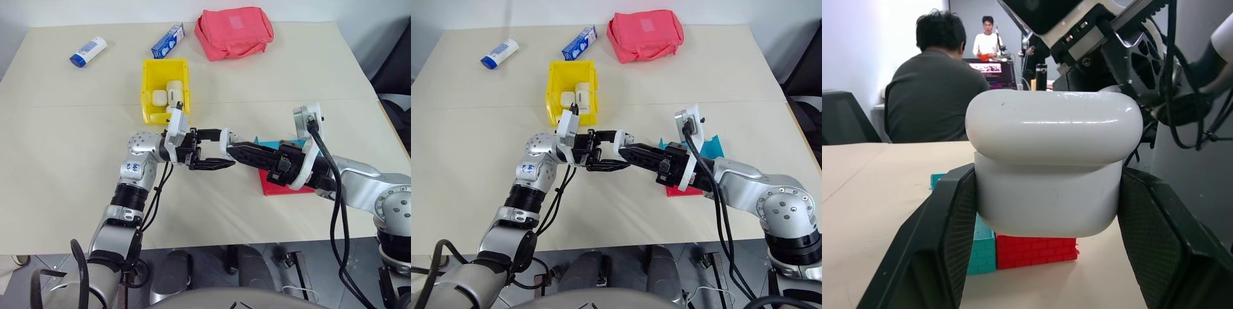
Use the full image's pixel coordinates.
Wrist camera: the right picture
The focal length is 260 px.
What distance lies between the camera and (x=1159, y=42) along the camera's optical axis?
0.529 ft

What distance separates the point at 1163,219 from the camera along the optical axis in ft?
0.205

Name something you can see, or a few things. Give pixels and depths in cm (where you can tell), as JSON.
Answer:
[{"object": "white case", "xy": [1052, 128], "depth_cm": 7.4}, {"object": "table", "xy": [891, 188]}]

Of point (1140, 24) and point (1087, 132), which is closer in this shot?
point (1087, 132)

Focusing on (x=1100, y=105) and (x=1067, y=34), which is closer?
(x=1100, y=105)

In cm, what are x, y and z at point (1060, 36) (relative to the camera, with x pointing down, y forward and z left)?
(-7.6, 16.4, -2.1)

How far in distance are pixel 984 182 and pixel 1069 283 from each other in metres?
0.214

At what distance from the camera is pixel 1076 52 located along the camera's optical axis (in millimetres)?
163

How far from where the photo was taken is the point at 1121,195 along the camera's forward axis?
9.0 cm

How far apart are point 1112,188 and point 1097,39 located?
0.107 m

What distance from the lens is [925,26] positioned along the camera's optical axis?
95.6 centimetres

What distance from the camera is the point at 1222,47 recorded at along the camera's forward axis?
248 mm

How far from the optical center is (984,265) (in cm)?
25.6

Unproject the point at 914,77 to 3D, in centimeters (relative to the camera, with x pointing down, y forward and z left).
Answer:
(-28.3, 93.6, 41.8)

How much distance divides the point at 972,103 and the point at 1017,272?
8.99 inches

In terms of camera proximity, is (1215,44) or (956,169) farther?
(1215,44)

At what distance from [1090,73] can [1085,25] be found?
1.21 inches

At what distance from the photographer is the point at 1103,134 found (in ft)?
0.241
